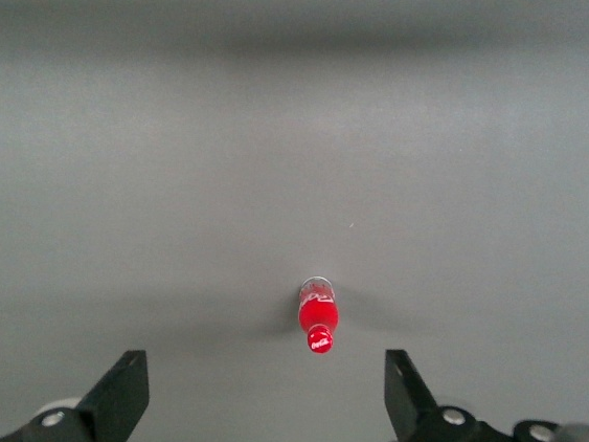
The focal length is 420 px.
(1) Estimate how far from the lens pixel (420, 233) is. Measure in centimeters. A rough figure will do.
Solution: roughly 62 centimeters
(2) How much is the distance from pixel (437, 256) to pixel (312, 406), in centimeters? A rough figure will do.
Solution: roughly 31 centimeters
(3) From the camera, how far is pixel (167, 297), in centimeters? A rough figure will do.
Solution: roughly 64 centimeters
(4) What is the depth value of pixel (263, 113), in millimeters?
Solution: roughly 600 millimeters
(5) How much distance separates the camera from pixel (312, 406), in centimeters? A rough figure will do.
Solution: roughly 67 centimeters
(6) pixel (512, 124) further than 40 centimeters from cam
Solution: yes
